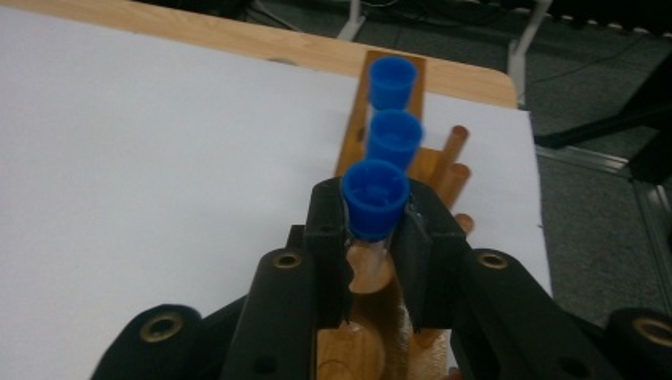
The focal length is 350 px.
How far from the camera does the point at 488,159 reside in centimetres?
26.9

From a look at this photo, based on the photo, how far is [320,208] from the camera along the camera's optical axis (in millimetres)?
85

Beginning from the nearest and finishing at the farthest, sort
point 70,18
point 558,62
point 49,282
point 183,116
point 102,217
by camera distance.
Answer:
1. point 49,282
2. point 102,217
3. point 183,116
4. point 70,18
5. point 558,62

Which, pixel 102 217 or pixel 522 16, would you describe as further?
pixel 522 16

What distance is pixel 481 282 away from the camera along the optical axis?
63 millimetres

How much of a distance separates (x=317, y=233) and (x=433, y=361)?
0.413ft

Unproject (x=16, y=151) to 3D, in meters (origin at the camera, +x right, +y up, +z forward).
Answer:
(-0.235, 0.028, 0.252)

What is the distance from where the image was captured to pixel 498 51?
1.56 m

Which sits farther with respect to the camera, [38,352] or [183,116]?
[183,116]

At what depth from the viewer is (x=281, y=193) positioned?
9.44 inches

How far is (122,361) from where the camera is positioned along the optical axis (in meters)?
0.05

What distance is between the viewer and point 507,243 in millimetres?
223

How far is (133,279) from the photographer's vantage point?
197mm

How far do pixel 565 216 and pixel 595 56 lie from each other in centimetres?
104.2

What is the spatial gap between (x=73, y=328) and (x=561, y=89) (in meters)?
1.72

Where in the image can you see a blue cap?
(376, 197)

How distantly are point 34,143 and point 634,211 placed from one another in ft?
4.58

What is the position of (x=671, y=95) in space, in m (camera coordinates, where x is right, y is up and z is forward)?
(0.922, 0.257, 0.942)
